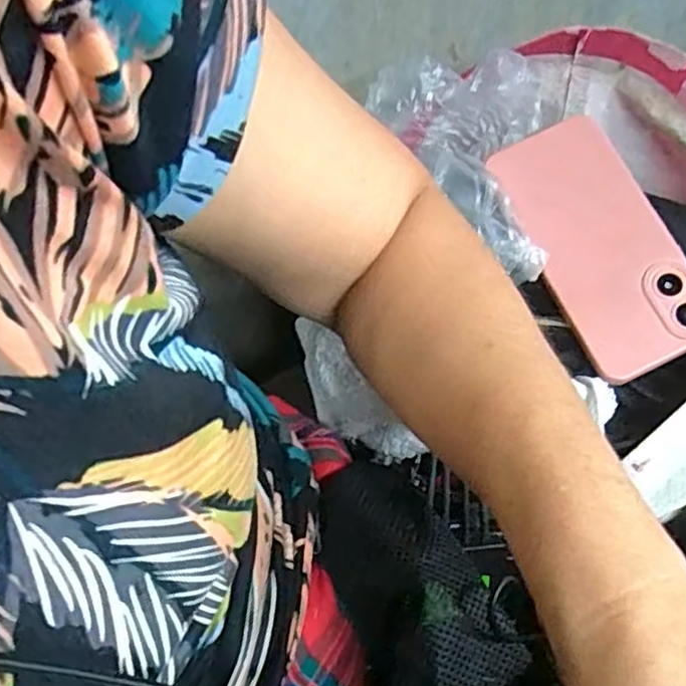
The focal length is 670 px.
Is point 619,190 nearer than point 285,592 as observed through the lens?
No

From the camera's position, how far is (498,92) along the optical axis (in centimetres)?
43.2

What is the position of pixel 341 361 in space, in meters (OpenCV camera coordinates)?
(0.002, 0.014, 0.432)

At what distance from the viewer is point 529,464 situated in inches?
8.49

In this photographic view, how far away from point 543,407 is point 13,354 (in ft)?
0.53

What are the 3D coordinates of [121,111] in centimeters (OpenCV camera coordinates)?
(-5.3, -5.6, 19.0)

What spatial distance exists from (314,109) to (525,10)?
39.5 centimetres

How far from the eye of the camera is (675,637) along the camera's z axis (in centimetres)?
17.1

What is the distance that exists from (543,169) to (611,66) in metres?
0.11

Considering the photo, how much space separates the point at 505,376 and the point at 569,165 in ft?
0.73

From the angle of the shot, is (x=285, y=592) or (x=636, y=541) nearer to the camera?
(x=636, y=541)

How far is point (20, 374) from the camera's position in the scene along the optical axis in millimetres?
180

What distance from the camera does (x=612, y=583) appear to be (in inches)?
7.15

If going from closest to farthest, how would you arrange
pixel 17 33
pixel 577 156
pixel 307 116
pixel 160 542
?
1. pixel 17 33
2. pixel 160 542
3. pixel 307 116
4. pixel 577 156

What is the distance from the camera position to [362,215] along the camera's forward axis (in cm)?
27.0

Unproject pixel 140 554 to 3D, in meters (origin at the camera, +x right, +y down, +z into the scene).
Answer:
(-0.064, 0.070, 0.221)

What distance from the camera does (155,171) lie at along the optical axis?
0.21 meters

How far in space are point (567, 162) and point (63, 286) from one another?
0.32 m

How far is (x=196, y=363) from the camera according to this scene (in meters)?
0.24

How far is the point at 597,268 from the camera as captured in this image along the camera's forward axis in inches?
15.34

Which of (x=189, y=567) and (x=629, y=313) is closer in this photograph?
(x=189, y=567)

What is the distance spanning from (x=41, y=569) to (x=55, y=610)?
1.6 centimetres

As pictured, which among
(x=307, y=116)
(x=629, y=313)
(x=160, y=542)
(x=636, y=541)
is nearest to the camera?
(x=636, y=541)
